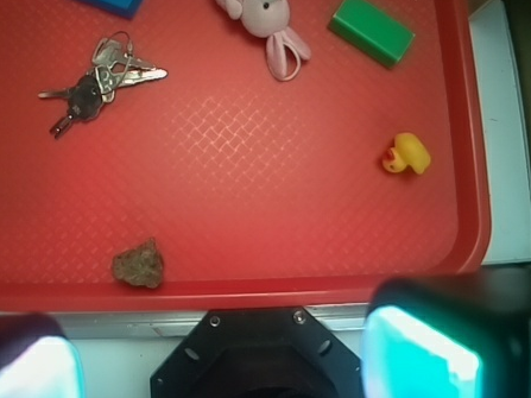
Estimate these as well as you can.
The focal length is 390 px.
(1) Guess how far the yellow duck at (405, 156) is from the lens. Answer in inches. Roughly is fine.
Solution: It's roughly 12in from the lens.
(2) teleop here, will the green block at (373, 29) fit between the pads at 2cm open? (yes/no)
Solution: no
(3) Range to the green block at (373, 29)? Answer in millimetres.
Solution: Around 300mm.
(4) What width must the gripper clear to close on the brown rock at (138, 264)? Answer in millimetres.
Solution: I'd put it at 37mm.
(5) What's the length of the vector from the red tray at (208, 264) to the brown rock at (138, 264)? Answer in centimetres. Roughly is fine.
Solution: Approximately 5cm.
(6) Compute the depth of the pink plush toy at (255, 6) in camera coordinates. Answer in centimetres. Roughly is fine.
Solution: Roughly 29cm.
